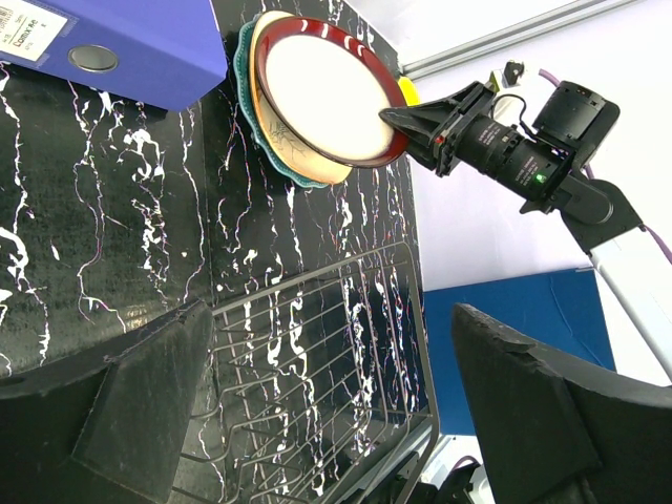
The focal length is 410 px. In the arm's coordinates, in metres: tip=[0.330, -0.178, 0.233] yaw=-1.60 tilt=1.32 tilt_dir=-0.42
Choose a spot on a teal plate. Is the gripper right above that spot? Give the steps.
Teal plate: at (242, 58)
Spot straight below the gripper: (56, 326)
Error right in the image: about 0.114 m
Error up in the image: about 0.277 m
Image right, in the arm's axes = (cos(yaw), sin(yaw)) = (cos(-1.60), sin(-1.60)) = (-0.029, -1.000)
Image up, in the arm's axes = (-sin(yaw), cos(yaw)) = (1.000, -0.029)
Move = error right * image right + error up * image up = 0.114 * (-0.029, -1.000) + 0.277 * (1.000, -0.029) = (0.274, -0.122) m
Target = tip + move = (0.330, -0.178) + (0.274, -0.122) = (0.604, -0.300) m
Length of the move = sqrt(0.274^2 + (-0.122)^2) = 0.300 m
Lined up (within 0.02 m)? 0.300 >= 0.02, so no
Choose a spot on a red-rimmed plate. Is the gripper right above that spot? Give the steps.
Red-rimmed plate: at (328, 86)
Spot straight below the gripper: (56, 326)
Error right in the image: about 0.209 m
Error up in the image: about 0.287 m
Image right, in the arm's axes = (cos(yaw), sin(yaw)) = (cos(-1.60), sin(-1.60)) = (-0.029, -1.000)
Image up, in the arm's axes = (-sin(yaw), cos(yaw)) = (1.000, -0.029)
Move = error right * image right + error up * image up = 0.209 * (-0.029, -1.000) + 0.287 * (1.000, -0.029) = (0.281, -0.217) m
Target = tip + move = (0.330, -0.178) + (0.281, -0.217) = (0.611, -0.395) m
Length of the move = sqrt(0.281^2 + (-0.217)^2) = 0.355 m
Lined up (within 0.02 m)? 0.355 >= 0.02, so no
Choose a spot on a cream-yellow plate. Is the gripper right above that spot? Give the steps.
Cream-yellow plate: at (309, 163)
Spot straight below the gripper: (56, 326)
Error right in the image: about 0.202 m
Error up in the image: about 0.191 m
Image right, in the arm's axes = (cos(yaw), sin(yaw)) = (cos(-1.60), sin(-1.60)) = (-0.029, -1.000)
Image up, in the arm's axes = (-sin(yaw), cos(yaw)) = (1.000, -0.029)
Move = error right * image right + error up * image up = 0.202 * (-0.029, -1.000) + 0.191 * (1.000, -0.029) = (0.185, -0.208) m
Target = tip + move = (0.330, -0.178) + (0.185, -0.208) = (0.515, -0.386) m
Length of the move = sqrt(0.185^2 + (-0.208)^2) = 0.278 m
Lined up (within 0.02 m)? 0.278 >= 0.02, so no
